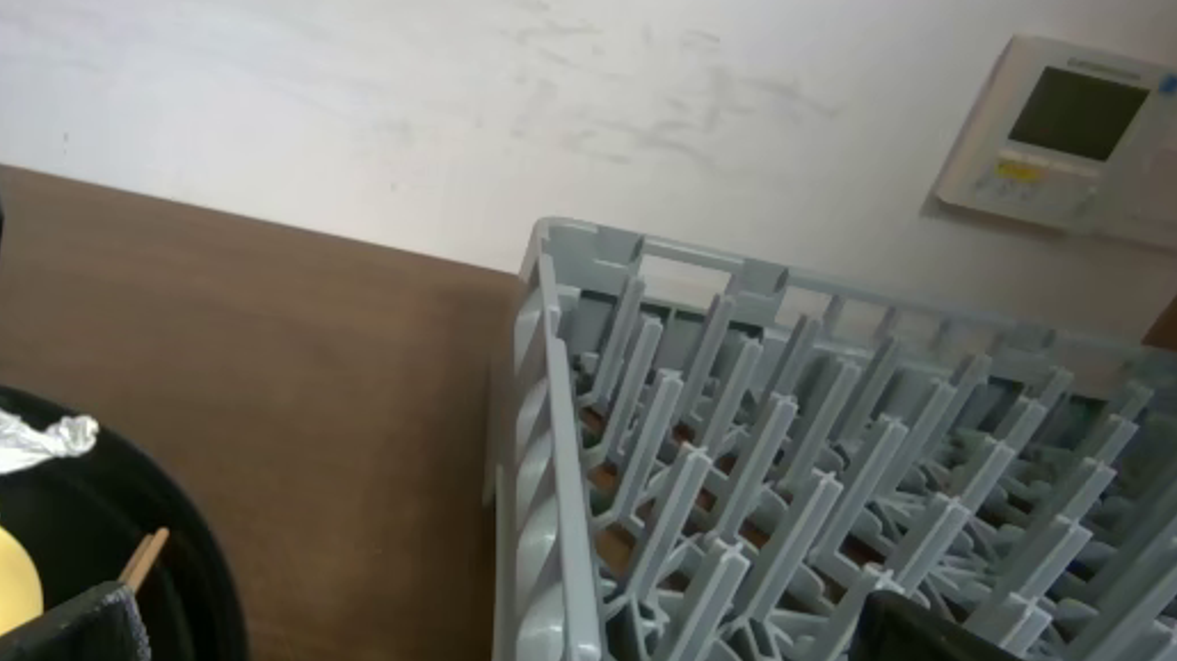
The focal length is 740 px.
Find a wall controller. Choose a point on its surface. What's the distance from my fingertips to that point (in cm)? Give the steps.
Where the fingertips would meet: pixel (492, 627), depth ≈ 9.5 cm
Wall controller: pixel (1073, 161), depth ≈ 55.4 cm
Ahead = object depth − fingertip depth = 55.4 − 9.5 = 45.9 cm
Right of the fingertips ≈ 43.7 cm
Down from the fingertips ≈ -18.1 cm
Distance = √(ahead² + right² + down²) = √(45.9² + 43.7² + (-18.1)²) = 65.9 cm
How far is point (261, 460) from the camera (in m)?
0.36
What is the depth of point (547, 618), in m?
0.20
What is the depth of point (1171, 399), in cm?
48.7
